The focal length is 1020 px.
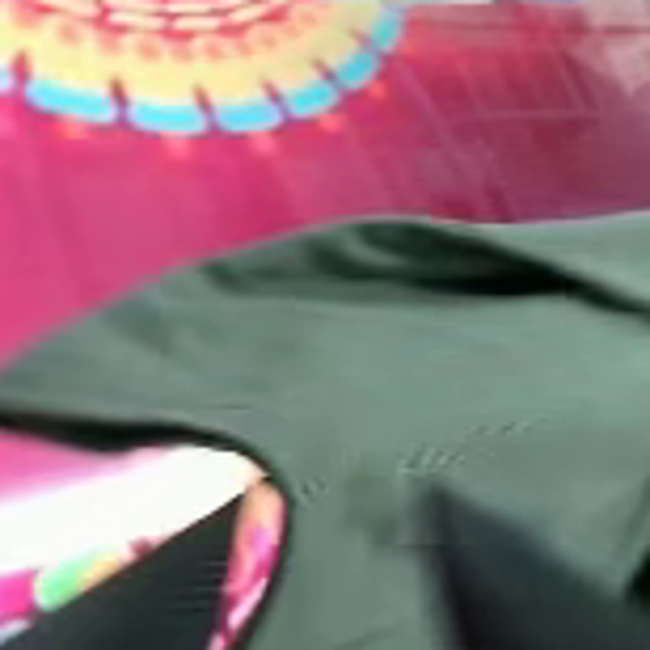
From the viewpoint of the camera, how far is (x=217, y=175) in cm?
67.1

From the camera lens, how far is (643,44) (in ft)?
3.485

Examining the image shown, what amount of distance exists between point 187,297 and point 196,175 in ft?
0.339

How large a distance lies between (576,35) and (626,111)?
0.295 feet

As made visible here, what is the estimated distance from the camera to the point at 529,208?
832mm

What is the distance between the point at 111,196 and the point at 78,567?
23.2 cm

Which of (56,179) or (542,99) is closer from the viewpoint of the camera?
(56,179)

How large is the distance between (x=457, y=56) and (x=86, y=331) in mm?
459

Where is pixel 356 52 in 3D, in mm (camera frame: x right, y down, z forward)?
(25, -214, 803)

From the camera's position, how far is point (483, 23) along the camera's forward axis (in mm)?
916

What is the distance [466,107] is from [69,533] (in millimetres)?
507

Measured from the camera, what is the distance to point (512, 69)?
910 mm

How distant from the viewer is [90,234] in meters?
0.599

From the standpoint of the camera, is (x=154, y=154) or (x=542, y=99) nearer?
(x=154, y=154)

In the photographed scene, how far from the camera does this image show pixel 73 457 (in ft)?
1.731

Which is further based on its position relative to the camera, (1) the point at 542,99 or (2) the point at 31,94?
(1) the point at 542,99

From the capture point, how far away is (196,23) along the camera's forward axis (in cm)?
72.1

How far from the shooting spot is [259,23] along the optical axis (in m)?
0.757

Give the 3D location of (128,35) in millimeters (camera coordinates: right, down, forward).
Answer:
(-131, -193, 682)

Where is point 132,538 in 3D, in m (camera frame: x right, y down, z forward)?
(-0.099, 0.111, 0.523)

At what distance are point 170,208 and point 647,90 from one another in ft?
1.948
